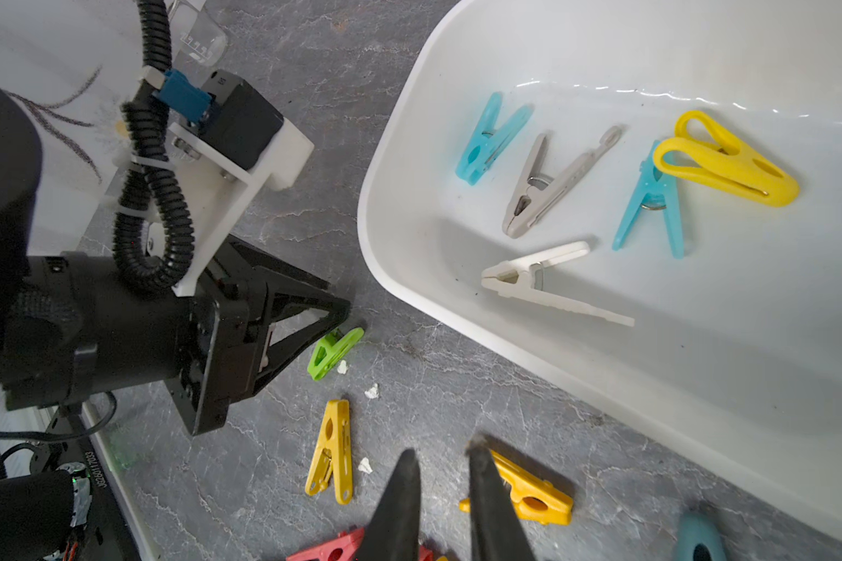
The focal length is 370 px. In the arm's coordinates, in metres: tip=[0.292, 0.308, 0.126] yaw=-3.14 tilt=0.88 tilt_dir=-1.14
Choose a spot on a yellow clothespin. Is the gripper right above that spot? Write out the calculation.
Yellow clothespin: pixel (529, 498)
Spot straight below the gripper: (536, 433)
Offset right in the picture ≈ -0.004 m
Offset up in the picture ≈ -0.026 m
Picture right, in the arm's axes = (cos(yaw), sin(yaw)) = (cos(-3.14), sin(-3.14)) = (-1.000, -0.002)
Picture up, in the arm's axes = (-sin(yaw), cos(yaw)) = (0.002, -1.000)
Move = offset right · picture right + offset up · picture up = -0.004 · (-1.000, -0.002) + (-0.026) · (0.002, -1.000) = (0.004, 0.026) m
New position = tip + move = (0.292, 0.308) + (0.004, 0.026) = (0.296, 0.334) m
Length of the move = √(0.004² + 0.026²) = 0.026 m
Lined up (within 0.02 m)? 0.026 ≥ 0.02, so no
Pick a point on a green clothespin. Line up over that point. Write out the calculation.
Green clothespin: pixel (334, 351)
Spot straight below the gripper: (536, 433)
Offset right in the picture ≈ -0.128 m
Offset up in the picture ≈ 0.042 m
Picture right, in the arm's axes = (cos(yaw), sin(yaw)) = (cos(-3.14), sin(-3.14)) = (-1.000, -0.002)
Picture up, in the arm's axes = (-sin(yaw), cos(yaw)) = (0.002, -1.000)
Move = offset right · picture right + offset up · picture up = -0.128 · (-1.000, -0.002) + 0.042 · (0.002, -1.000) = (0.128, -0.042) m
New position = tip + move = (0.292, 0.308) + (0.128, -0.042) = (0.420, 0.266) m
Length of the move = √(0.128² + (-0.042)²) = 0.135 m
Already lined up (within 0.02 m)? 0.135 ≥ 0.02, so no
